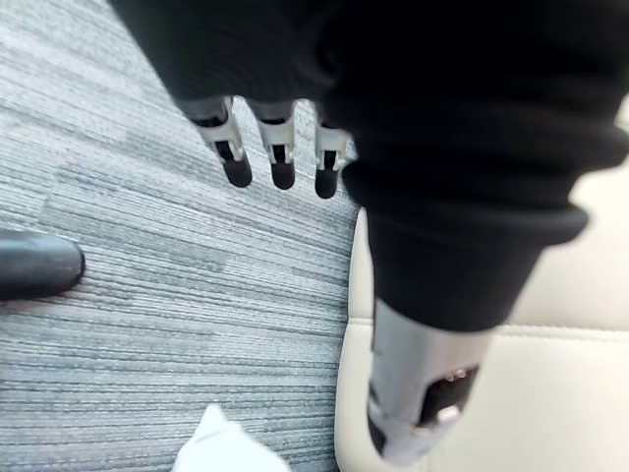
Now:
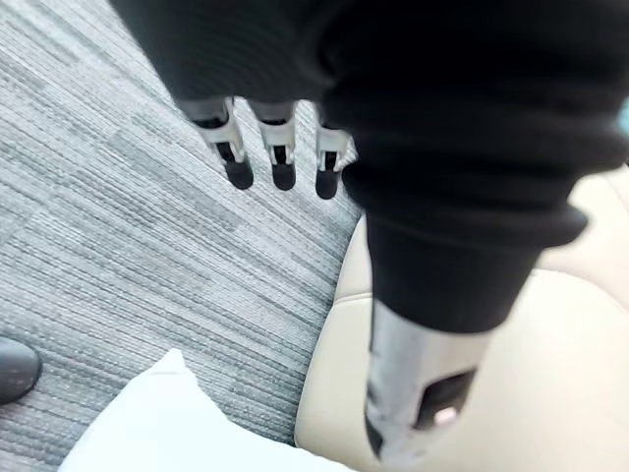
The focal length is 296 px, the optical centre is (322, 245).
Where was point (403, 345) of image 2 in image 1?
on the gripper
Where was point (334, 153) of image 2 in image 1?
on the gripper
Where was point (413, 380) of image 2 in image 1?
on the gripper
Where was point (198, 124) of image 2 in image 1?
on the gripper
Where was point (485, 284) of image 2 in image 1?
on the gripper
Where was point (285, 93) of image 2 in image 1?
on the gripper
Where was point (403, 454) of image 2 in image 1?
on the gripper
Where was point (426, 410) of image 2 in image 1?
on the gripper
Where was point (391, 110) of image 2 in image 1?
on the gripper
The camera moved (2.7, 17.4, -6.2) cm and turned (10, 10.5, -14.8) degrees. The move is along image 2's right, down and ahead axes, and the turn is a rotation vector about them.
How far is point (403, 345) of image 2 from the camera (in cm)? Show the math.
In image 1: it moves with the camera, so can't triangulate
Depth ≈ 6.7 cm
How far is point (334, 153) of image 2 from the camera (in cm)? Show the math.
In image 1: it moves with the camera, so can't triangulate
Depth ≈ 15.9 cm
